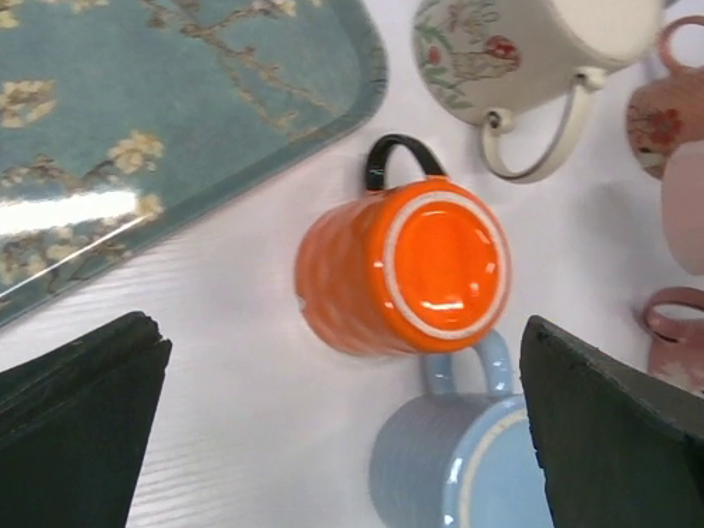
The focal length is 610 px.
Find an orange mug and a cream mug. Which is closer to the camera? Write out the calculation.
Orange mug: at (401, 260), depth ≈ 27.7 cm
Cream mug: at (538, 20), depth ≈ 31.2 cm
Depths: 27.7 < 31.2
Closer to the camera: orange mug
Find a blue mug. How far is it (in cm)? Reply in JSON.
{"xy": [456, 472], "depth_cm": 28.1}
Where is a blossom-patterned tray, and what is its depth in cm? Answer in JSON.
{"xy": [44, 74], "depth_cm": 28.7}
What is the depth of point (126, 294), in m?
0.299
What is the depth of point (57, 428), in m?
0.098
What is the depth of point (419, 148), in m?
0.316
